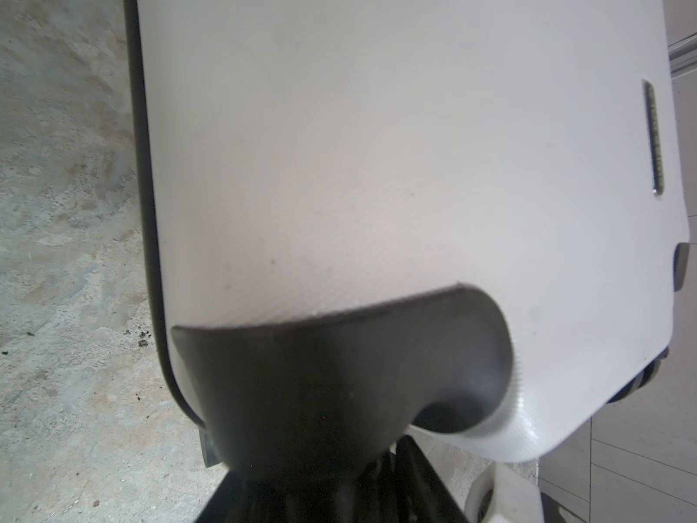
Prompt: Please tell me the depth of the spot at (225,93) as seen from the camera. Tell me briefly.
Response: From the lens, the spot at (225,93) is about 0.055 metres away.

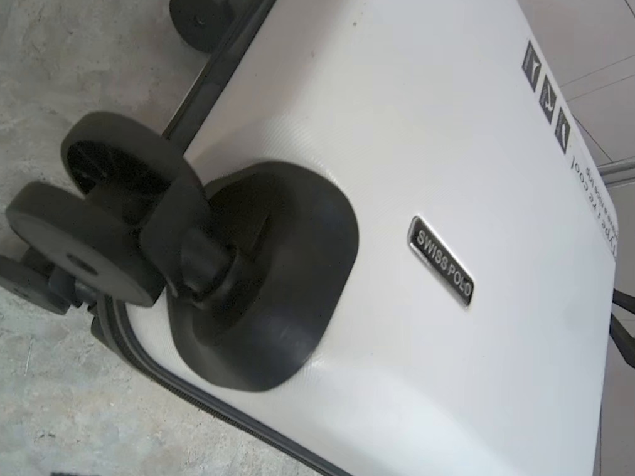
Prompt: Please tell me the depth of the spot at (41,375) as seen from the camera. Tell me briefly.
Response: From the lens, the spot at (41,375) is about 0.273 metres away.

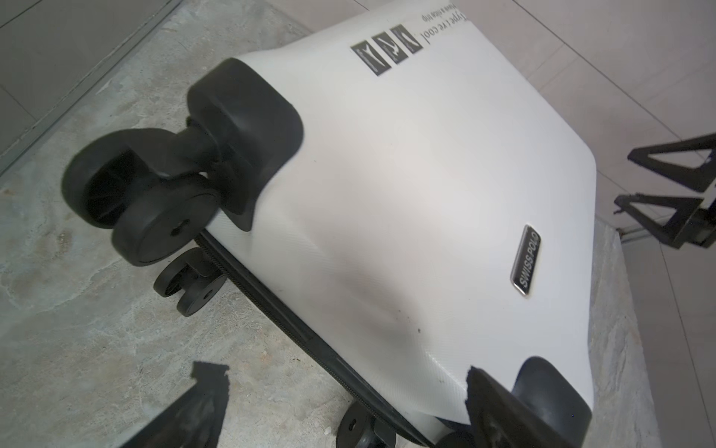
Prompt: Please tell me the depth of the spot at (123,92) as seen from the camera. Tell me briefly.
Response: From the lens, the spot at (123,92) is about 0.330 metres away.

